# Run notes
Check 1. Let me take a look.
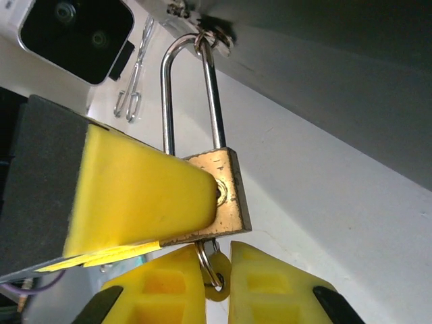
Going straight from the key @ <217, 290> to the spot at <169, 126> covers 0.059 metres.
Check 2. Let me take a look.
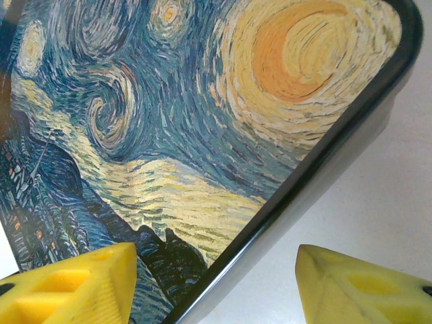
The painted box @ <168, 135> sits 0.090 metres from the camera.
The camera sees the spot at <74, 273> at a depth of 0.072 metres.
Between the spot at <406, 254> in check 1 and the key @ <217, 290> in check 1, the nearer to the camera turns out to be the key @ <217, 290> in check 1.
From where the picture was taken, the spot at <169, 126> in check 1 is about 0.099 metres away.
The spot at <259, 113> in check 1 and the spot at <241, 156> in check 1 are 0.036 metres apart.
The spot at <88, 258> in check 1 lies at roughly 0.073 metres from the camera.
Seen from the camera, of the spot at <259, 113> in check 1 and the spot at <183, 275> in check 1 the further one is the spot at <259, 113> in check 1.
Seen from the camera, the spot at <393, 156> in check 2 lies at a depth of 0.129 metres.
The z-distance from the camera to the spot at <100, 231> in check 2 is 0.106 metres.
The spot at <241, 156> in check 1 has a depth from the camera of 0.208 metres.
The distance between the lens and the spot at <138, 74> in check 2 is 0.099 metres.
